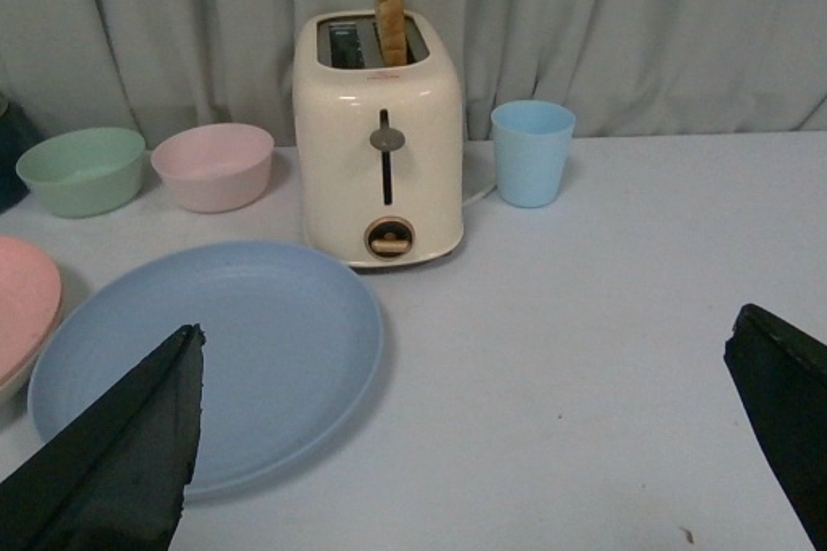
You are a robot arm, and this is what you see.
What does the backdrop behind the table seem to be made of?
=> Grey fabric
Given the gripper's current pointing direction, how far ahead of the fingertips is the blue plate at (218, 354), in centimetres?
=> The blue plate at (218, 354): 25.6 cm.
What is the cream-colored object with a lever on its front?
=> It is a toaster.
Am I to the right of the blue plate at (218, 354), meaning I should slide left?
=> Yes.
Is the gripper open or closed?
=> The gripper is open.
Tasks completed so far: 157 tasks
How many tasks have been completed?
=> 157 tasks have been completed so far.
